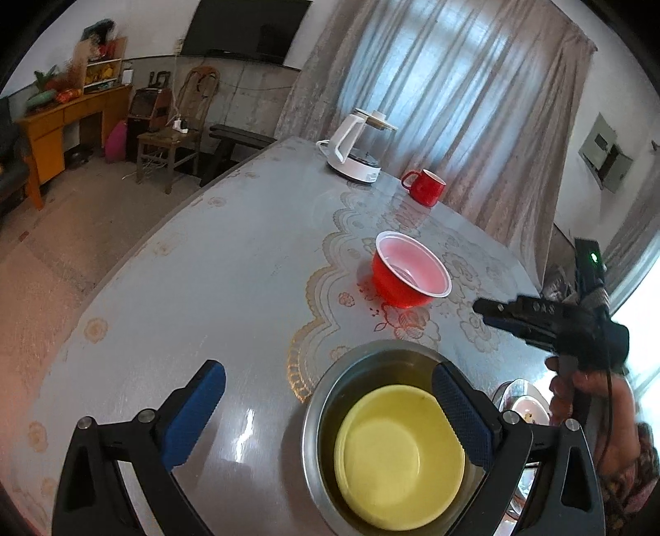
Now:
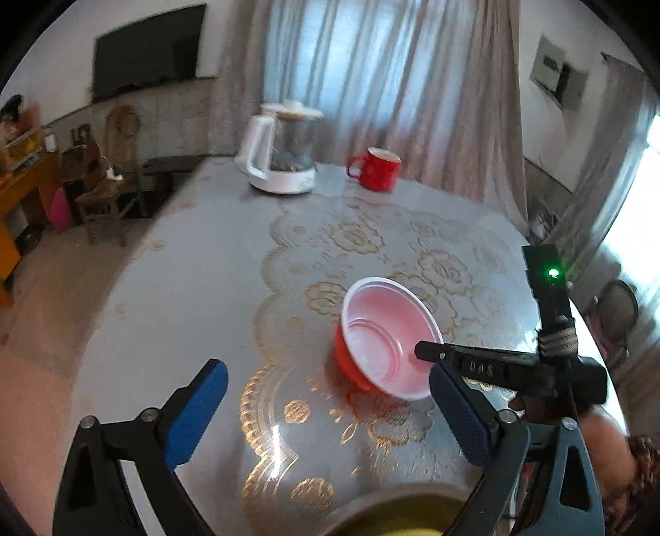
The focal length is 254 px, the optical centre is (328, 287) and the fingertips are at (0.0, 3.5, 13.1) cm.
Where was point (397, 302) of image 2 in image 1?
[420, 256]
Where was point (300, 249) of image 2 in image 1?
[361, 216]
